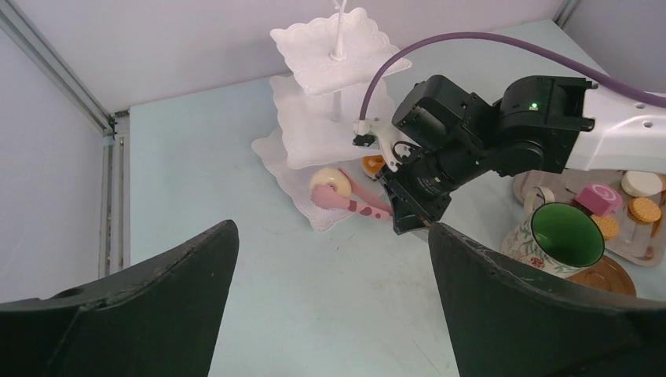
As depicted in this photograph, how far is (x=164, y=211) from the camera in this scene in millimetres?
622

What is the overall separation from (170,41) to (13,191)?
37.1 centimetres

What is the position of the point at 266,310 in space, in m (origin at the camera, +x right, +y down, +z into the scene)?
(-0.109, 0.193, 0.536)

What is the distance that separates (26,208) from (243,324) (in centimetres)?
35.7

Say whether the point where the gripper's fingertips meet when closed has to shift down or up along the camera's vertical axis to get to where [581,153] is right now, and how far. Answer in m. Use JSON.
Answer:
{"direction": "up", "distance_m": 0.049}

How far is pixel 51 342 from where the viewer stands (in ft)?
0.17

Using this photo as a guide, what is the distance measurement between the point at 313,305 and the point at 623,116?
0.45 meters

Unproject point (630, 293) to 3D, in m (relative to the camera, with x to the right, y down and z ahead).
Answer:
(0.474, 0.167, 0.537)

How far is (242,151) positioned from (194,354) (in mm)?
616

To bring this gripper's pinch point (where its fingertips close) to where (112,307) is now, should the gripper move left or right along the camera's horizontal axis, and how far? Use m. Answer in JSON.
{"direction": "left", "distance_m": 0.040}

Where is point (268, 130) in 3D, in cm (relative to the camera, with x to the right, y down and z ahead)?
(-14.2, -12.4, 71.3)

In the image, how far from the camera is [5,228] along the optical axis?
0.44 metres

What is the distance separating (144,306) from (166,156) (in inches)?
26.92

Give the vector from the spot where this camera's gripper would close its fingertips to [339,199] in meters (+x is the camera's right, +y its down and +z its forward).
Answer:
(0.009, -0.003, 0.374)

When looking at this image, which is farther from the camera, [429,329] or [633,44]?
[633,44]

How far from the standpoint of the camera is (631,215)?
0.61 meters

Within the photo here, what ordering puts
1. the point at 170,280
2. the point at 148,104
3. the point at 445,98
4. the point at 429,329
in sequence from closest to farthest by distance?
the point at 170,280
the point at 445,98
the point at 429,329
the point at 148,104

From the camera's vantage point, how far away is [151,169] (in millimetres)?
668

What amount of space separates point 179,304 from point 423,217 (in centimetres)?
38.1

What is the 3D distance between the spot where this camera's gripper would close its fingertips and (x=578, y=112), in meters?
0.27

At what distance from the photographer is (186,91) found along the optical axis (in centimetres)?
76.4

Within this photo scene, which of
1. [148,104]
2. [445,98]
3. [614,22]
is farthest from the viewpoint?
[614,22]

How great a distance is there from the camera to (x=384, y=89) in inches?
22.71

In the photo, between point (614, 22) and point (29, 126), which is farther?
point (614, 22)

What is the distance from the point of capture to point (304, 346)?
0.51 meters

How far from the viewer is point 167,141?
27.59 inches

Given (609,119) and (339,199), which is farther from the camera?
(339,199)
